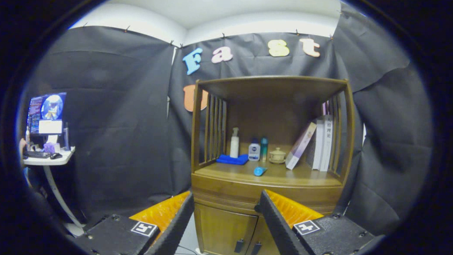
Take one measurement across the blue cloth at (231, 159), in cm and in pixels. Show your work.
True size ≈ 15.1 cm
Opposite edges: (216, 160), (247, 159)
Size in the image = sqrt((247 - 216)^2 + (160 - 159)^2) = 31 px
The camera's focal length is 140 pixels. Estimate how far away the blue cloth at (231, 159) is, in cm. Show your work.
Depth = focal length * true size / size in the image = 140 * 15.1 / 31 = 68.2 cm
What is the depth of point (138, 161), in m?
1.023
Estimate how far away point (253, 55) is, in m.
1.028
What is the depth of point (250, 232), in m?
0.416
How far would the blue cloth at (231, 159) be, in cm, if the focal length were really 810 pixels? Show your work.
Depth = focal length * true size / size in the image = 810 * 15.1 / 31 = 394.5 cm
